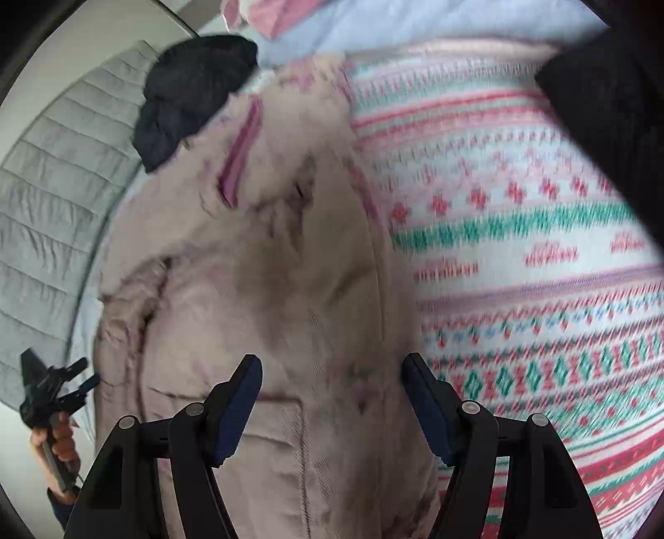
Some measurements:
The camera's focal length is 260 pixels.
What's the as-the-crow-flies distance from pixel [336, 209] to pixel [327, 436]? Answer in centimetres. About 10.7 cm.
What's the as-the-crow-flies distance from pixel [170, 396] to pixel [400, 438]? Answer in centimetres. About 17.2 cm.
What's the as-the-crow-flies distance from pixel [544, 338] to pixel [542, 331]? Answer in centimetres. About 0.4 cm.
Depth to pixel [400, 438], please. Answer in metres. About 0.093 m.
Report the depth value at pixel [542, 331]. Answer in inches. About 4.0 in.
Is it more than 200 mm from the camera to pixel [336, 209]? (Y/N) N.
